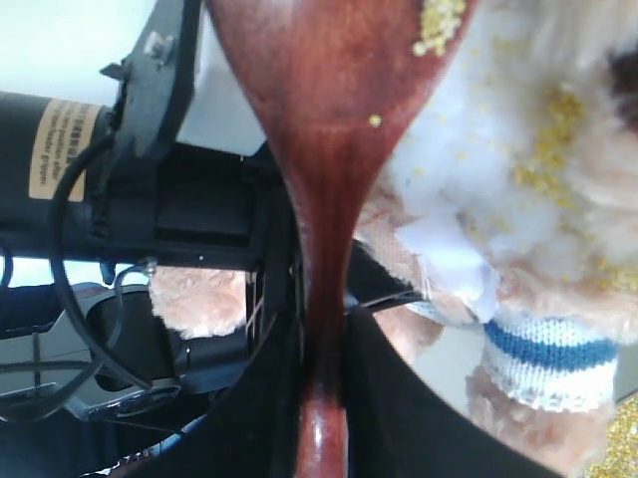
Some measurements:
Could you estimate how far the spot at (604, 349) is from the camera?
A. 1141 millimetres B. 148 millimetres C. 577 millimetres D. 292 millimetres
B
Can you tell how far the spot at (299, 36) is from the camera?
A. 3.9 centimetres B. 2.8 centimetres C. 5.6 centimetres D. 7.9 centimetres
D
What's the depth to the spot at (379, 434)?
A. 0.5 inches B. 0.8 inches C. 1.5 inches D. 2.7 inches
D
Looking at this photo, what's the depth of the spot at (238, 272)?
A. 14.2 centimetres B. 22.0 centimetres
B
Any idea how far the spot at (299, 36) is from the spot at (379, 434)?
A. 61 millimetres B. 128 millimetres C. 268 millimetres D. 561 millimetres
A
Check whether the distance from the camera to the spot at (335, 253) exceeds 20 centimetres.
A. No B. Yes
A
